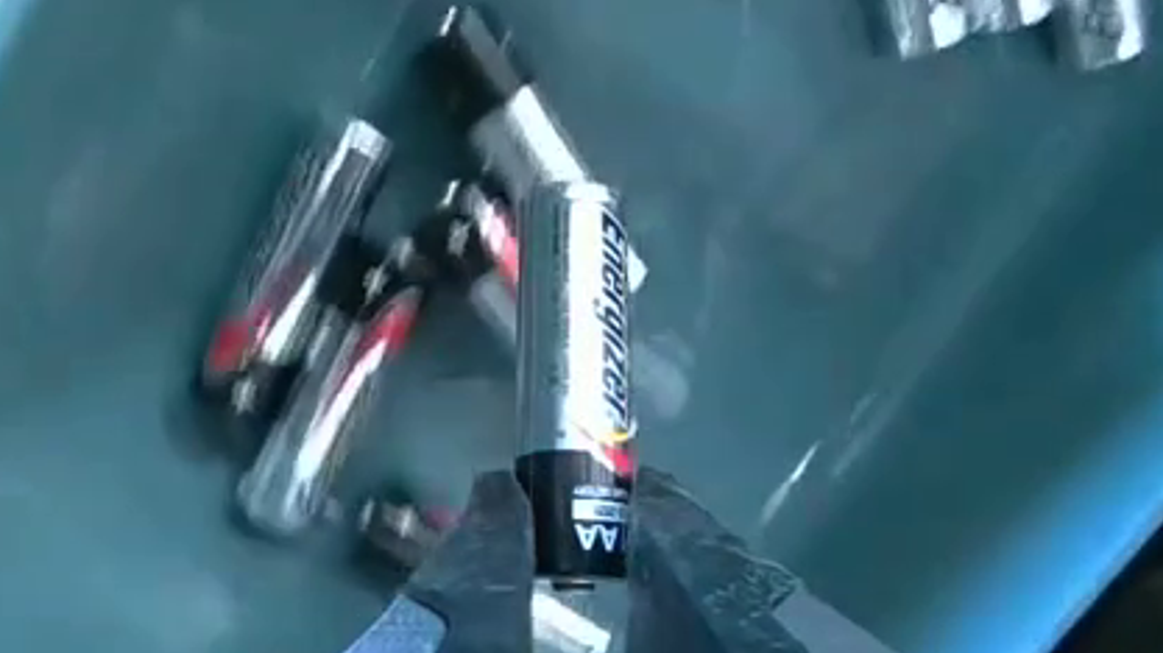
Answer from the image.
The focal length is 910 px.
Q: Test: the glossy silver cylindrical battery at <573, 344> width greater than 3.1 centimetres? (yes/no)
A: No.
Q: Tell me the actual length of the copper-and-black battery at <277, 308>. Report lengths in centimeters. A rough figure will do. Don't use digits.
A: Six centimetres.
Q: ok so the smooth blue plastic bin and the glossy silver cylindrical battery at <573, 344>, which one is further away from the camera in this shot
A: The smooth blue plastic bin.
